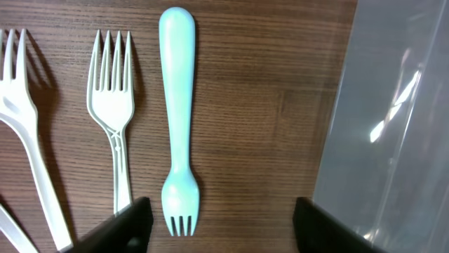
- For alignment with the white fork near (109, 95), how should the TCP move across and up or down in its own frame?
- Go 71 millimetres to the left and 27 millimetres up.
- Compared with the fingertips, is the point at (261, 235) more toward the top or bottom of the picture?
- The point at (261, 235) is nearer the bottom of the picture than the fingertips.
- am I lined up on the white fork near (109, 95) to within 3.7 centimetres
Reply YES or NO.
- NO
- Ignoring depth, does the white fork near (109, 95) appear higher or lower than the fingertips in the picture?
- In the picture, the white fork near (109, 95) appears higher than the fingertips.
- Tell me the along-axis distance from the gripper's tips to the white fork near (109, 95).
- Roughly 65 millimetres ahead of the tips.
